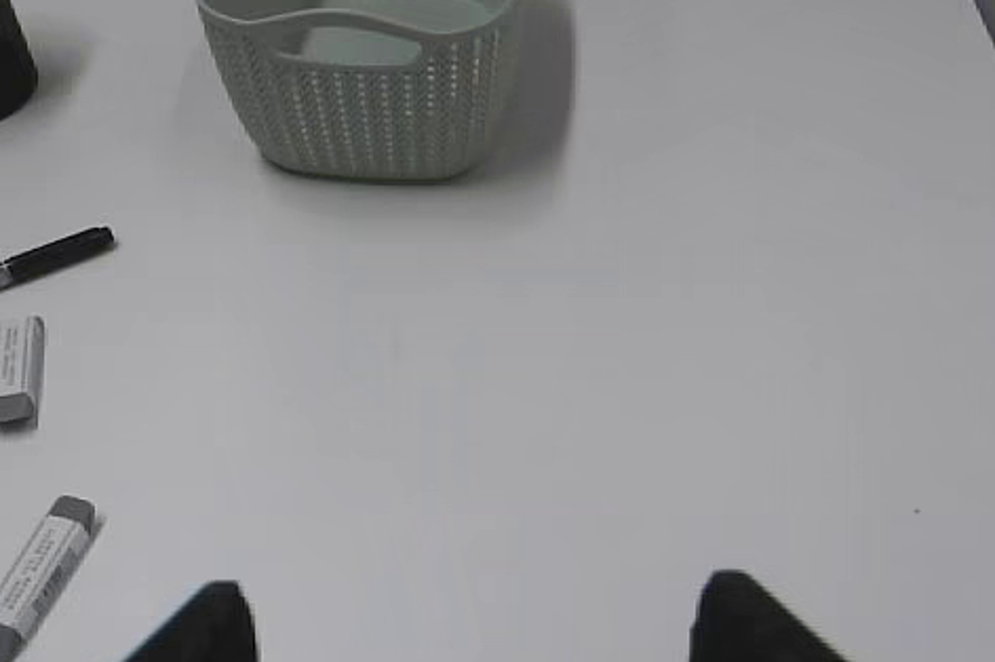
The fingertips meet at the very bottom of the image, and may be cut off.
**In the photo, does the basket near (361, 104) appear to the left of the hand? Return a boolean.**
true

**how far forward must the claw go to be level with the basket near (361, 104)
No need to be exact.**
40cm

